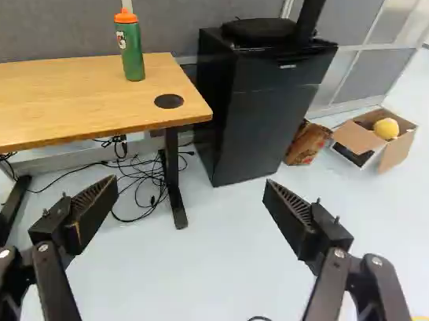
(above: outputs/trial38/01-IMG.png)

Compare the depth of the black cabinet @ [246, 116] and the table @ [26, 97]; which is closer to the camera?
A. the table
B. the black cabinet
A.

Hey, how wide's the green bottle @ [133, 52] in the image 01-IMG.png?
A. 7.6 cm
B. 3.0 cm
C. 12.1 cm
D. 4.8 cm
A.

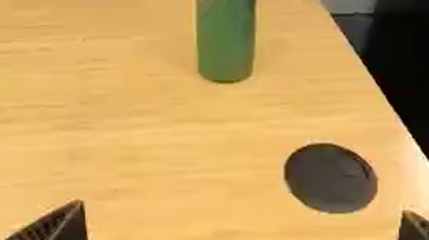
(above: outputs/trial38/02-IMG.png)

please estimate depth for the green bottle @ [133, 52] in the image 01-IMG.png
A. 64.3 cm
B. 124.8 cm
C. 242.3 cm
A.

